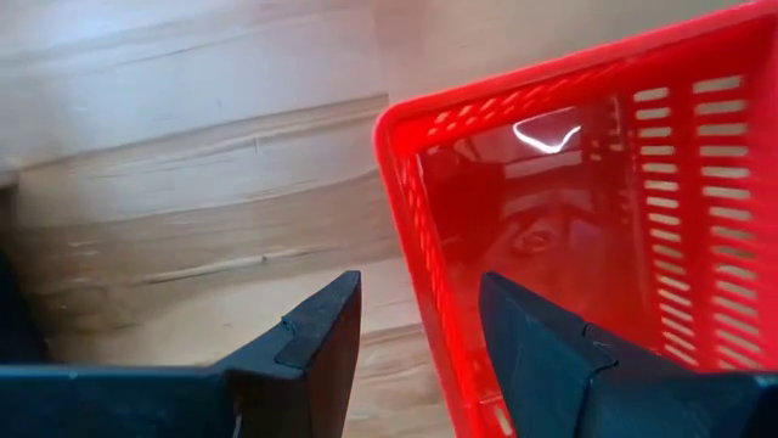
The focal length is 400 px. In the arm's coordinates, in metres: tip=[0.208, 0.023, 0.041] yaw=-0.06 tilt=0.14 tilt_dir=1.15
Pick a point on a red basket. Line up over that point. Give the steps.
Red basket: at (584, 243)
Spot straight below the gripper: (408, 234)
Offset right in the image ≈ 0.076 m
Offset up in the image ≈ -0.003 m
Image right, in the arm's axes = (cos(yaw), sin(yaw)) = (cos(-0.06), sin(-0.06)) = (0.998, -0.060)
Image up, in the arm's axes = (-sin(yaw), cos(yaw)) = (0.060, 0.998)
Move = offset right × image right + offset up × image up = 0.076 × (0.998, -0.060) + (-0.003) × (0.060, 0.998) = (0.076, -0.008) m
Goal = tip + move = (0.208, 0.023) + (0.076, -0.008) = (0.284, 0.015) m
Length of the move = √(0.076² + (-0.008)²) = 0.076 m
Already lined up (within 0.02 m)? 0.076 ≥ 0.02, so no
